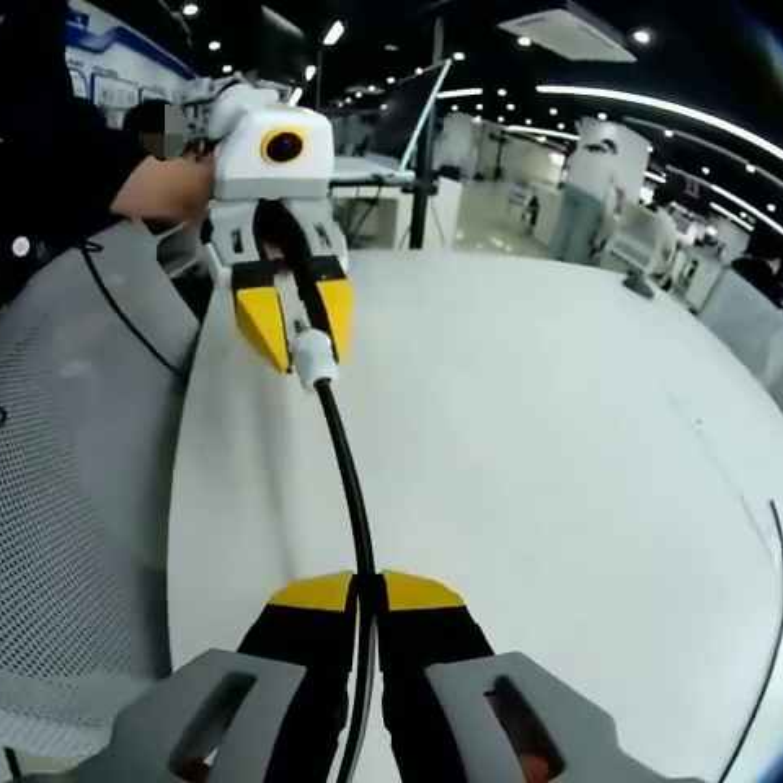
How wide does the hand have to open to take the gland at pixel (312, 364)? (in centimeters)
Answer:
2.0 centimeters.
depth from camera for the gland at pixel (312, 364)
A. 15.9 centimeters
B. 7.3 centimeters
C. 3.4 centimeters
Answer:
A.
